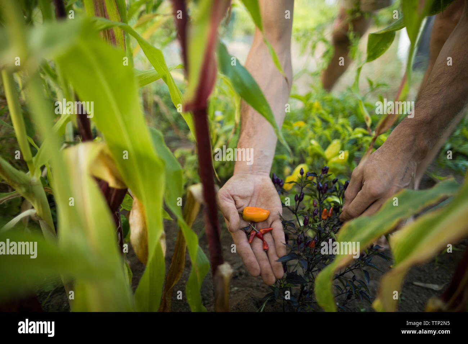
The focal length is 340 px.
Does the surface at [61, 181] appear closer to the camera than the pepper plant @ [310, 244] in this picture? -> yes
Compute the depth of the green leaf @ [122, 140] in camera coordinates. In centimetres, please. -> It's roughly 34.3 centimetres from the lens.
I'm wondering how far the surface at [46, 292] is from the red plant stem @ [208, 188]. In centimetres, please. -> Roughly 48.7 centimetres.
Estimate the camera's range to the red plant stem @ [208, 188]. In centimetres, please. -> I'd say 34.0 centimetres.
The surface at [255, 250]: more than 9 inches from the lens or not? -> yes
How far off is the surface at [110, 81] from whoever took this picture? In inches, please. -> 12.8 inches.
